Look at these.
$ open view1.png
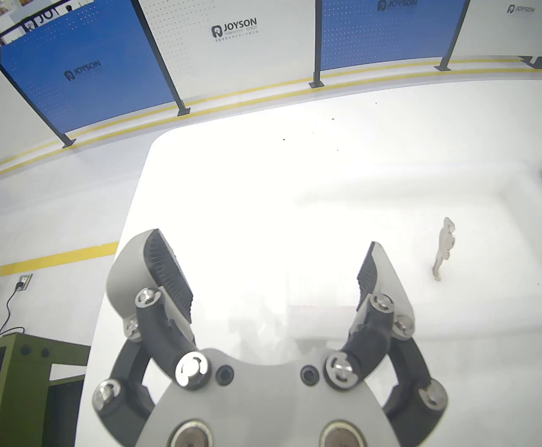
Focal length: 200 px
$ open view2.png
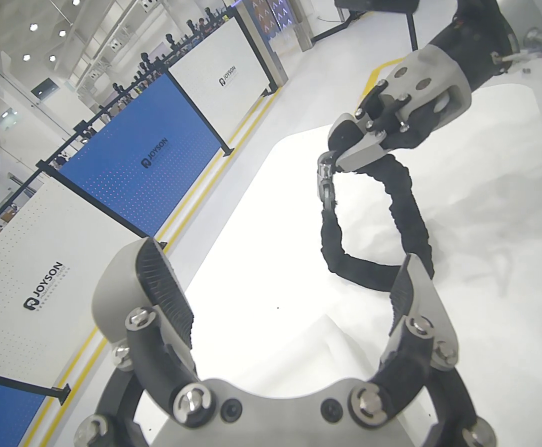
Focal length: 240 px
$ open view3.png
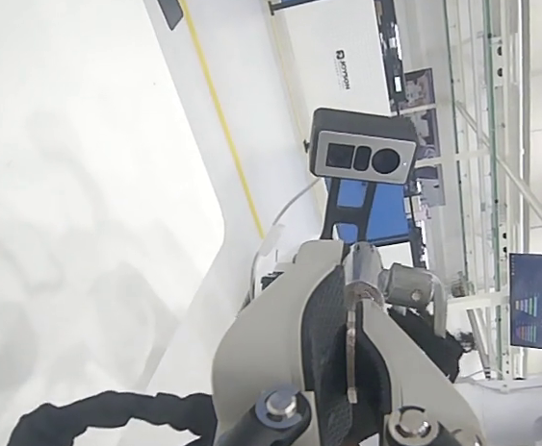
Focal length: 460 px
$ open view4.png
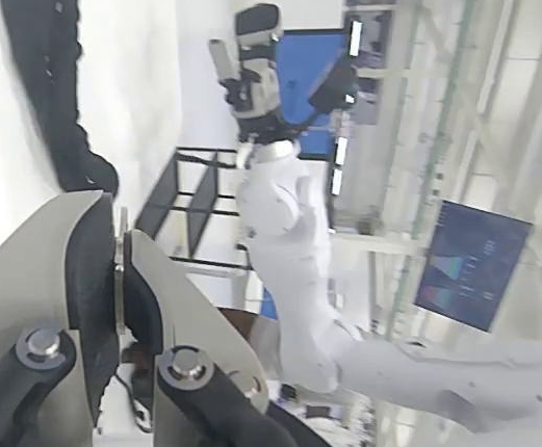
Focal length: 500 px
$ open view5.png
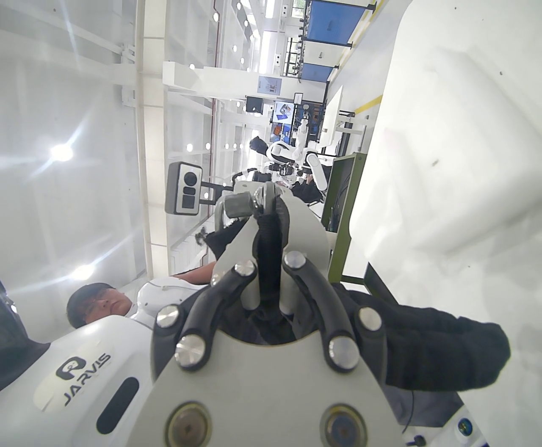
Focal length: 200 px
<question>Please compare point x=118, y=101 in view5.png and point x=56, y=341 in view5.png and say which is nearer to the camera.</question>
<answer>Point x=56, y=341 in view5.png.</answer>
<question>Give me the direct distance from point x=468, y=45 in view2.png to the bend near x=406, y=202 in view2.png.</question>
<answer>13.7 centimeters.</answer>
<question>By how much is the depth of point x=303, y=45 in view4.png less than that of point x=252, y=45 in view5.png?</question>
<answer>169.8 centimeters.</answer>
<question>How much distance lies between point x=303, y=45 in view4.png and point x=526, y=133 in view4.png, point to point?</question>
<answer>266.3 centimeters.</answer>
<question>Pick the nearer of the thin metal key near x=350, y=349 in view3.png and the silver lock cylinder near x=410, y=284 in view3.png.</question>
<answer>The thin metal key.</answer>
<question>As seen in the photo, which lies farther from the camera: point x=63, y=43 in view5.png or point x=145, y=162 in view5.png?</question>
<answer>Point x=145, y=162 in view5.png.</answer>
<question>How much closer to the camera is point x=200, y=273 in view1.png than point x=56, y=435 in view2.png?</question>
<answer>148.6 centimeters.</answer>
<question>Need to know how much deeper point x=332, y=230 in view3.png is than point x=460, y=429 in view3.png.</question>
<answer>27.1 centimeters.</answer>
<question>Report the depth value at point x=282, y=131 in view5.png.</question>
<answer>514.7 centimeters.</answer>
